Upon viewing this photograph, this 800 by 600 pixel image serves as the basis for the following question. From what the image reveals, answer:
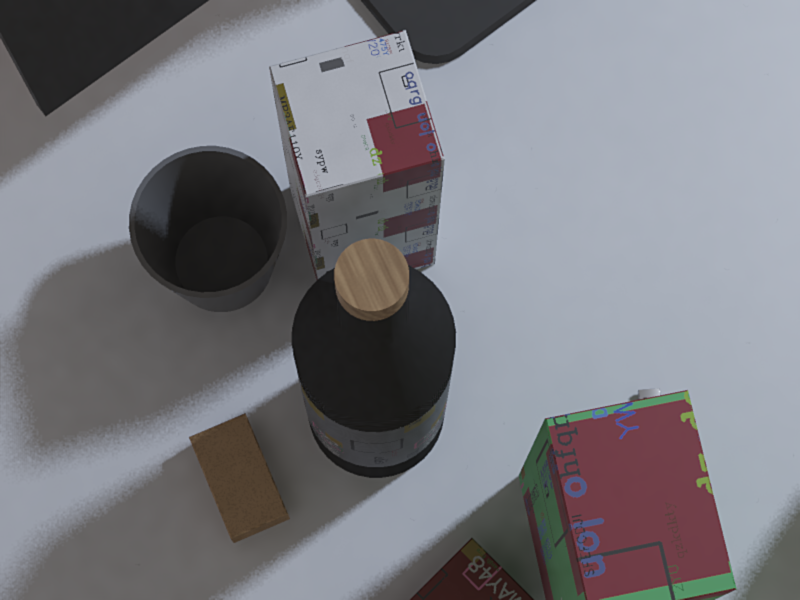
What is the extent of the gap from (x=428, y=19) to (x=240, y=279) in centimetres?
18.8

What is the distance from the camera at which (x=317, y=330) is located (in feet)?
2.708

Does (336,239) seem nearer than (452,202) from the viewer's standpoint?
Yes

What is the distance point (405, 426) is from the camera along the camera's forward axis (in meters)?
0.883

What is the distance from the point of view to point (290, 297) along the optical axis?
105.1cm

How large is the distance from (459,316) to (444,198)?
0.229 ft

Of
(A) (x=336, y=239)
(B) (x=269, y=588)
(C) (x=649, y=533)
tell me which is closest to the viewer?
(C) (x=649, y=533)

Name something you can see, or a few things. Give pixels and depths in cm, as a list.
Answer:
- box (239,478): 100.4 cm

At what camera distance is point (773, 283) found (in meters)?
1.055

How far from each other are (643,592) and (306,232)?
28.1 cm

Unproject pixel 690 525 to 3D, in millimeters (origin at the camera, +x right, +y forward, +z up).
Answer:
(131, 841, -102)

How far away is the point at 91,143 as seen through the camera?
42.21 inches

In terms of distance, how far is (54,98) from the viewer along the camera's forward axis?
0.964 m

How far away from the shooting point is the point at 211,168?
39.44 inches

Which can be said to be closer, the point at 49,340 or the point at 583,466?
the point at 583,466

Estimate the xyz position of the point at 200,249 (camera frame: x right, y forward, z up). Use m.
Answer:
(-0.113, 1.053, 0.029)

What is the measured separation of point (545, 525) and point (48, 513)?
279 mm

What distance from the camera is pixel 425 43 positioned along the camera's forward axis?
1077 millimetres
